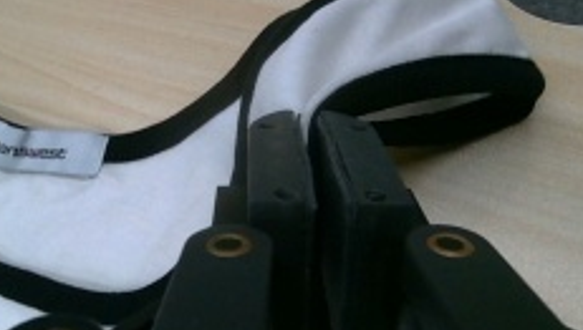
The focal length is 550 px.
**Between pixel (167, 112) and pixel (488, 94), which is nearer the lens?**
Pixel (488, 94).

**Please report the distance between the lens and pixel (440, 99).**
It's 14.5 cm away.

**How long would a straight line from pixel (488, 94) to pixel (175, 233) be?**
My estimate is 9.4 cm.

**What is the depth value of pixel (175, 233)?**
Roughly 16.0 cm.

**How far off is pixel (34, 273) from whoever took this picture?**
It's about 16.3 cm away.

**Which is further off, pixel (420, 187) or pixel (188, 44)?**
Pixel (188, 44) lies farther out.

